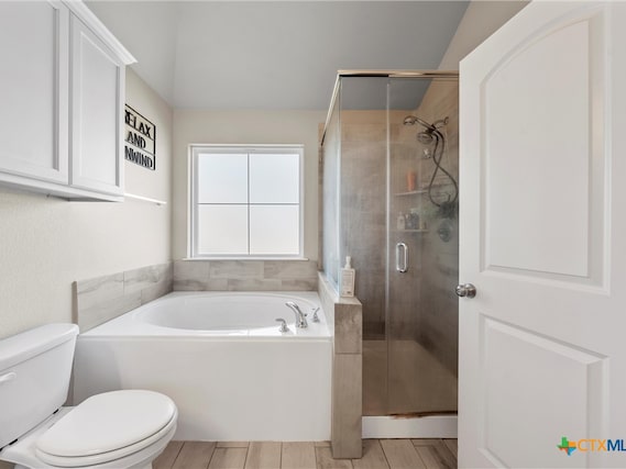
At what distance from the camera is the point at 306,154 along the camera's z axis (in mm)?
2959

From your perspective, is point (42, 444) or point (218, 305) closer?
point (42, 444)

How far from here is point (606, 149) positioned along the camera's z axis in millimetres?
907

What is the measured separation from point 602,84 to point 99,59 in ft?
6.03

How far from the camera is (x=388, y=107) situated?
1914 mm

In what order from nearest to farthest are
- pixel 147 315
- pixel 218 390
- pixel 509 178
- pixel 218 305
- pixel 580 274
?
1. pixel 580 274
2. pixel 509 178
3. pixel 218 390
4. pixel 147 315
5. pixel 218 305

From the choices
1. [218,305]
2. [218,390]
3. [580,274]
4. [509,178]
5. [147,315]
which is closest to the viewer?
[580,274]

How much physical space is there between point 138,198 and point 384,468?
212 centimetres

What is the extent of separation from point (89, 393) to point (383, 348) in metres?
1.64

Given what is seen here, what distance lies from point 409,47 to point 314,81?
792 mm

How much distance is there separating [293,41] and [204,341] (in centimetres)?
229

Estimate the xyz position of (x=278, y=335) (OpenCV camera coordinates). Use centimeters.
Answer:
(-19, 56, 173)

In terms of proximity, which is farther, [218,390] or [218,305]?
[218,305]

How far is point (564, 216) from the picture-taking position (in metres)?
1.02

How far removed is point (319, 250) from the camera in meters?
2.96

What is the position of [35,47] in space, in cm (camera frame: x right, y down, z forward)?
(-96, -64, 105)

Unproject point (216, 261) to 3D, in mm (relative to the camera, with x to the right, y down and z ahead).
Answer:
(-907, 258, 2913)

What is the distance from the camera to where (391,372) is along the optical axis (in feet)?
6.24

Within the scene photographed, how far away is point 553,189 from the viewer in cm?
105

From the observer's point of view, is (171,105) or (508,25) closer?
(508,25)

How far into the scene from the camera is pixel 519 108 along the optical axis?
3.79 feet

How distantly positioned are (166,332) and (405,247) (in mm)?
1462

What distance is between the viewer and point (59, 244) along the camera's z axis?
153cm
